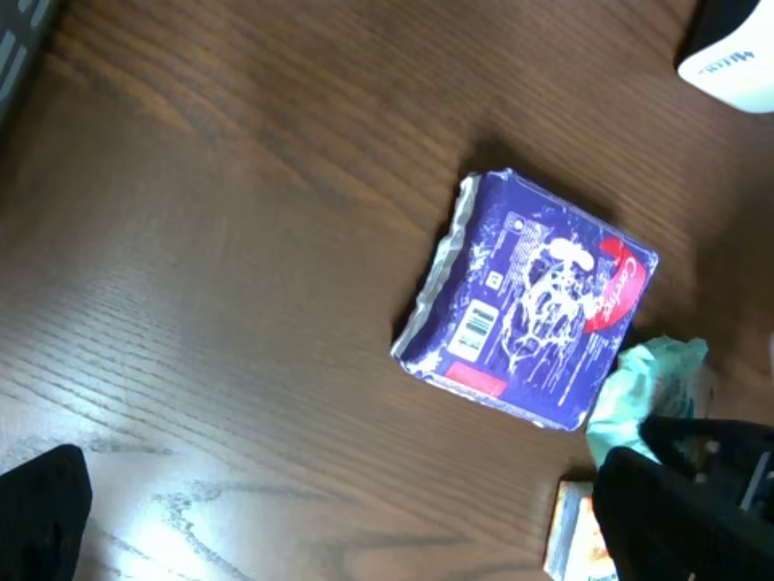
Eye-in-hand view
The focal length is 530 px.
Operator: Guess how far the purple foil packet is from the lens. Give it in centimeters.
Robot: 30.0
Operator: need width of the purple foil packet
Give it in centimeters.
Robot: 12.3
